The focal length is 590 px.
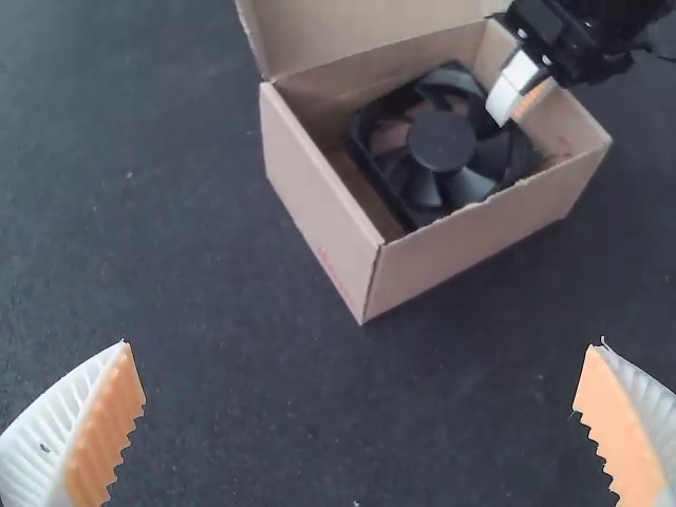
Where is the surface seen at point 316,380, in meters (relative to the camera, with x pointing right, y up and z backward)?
(-0.027, -0.067, -0.328)

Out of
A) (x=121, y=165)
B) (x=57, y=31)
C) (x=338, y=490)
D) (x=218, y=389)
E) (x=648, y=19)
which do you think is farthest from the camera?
(x=57, y=31)

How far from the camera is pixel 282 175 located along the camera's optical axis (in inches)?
14.04

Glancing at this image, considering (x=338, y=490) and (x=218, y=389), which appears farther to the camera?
(x=218, y=389)

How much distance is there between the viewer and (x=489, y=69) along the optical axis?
0.394m

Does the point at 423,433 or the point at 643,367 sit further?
the point at 643,367

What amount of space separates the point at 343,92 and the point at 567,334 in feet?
0.699

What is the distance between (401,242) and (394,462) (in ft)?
0.412

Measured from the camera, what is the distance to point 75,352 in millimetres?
317

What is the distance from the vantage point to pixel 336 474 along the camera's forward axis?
0.303 meters

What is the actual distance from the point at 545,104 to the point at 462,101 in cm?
6.0

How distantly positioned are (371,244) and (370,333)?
0.090 metres

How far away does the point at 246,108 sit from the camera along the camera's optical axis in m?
0.423

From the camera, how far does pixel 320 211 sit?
321mm

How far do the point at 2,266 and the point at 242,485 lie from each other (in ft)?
0.748

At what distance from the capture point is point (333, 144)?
0.399 meters

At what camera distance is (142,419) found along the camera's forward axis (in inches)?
11.96

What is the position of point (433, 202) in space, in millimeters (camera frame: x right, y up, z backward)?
(42, 37, -349)

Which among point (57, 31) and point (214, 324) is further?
point (57, 31)

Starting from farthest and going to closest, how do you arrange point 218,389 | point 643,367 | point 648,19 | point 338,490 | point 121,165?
point 121,165 > point 643,367 > point 218,389 > point 338,490 > point 648,19

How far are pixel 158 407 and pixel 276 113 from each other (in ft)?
0.591

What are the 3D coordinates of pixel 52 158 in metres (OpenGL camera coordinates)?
(-0.242, 0.082, -0.384)

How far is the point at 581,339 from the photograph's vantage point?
1.176 feet
